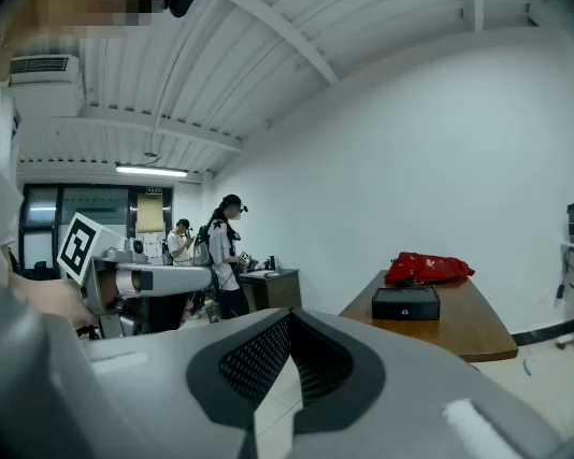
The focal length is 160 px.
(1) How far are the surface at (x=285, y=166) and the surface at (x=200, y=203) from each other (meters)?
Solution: 2.71
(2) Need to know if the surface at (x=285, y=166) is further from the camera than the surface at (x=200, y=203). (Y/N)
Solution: N
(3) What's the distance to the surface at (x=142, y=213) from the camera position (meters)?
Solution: 2.89
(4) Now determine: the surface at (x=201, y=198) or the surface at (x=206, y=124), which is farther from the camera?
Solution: surface at (x=201, y=198)
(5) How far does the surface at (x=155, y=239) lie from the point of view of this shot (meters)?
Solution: 3.07
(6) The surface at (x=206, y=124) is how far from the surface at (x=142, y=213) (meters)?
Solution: 2.48
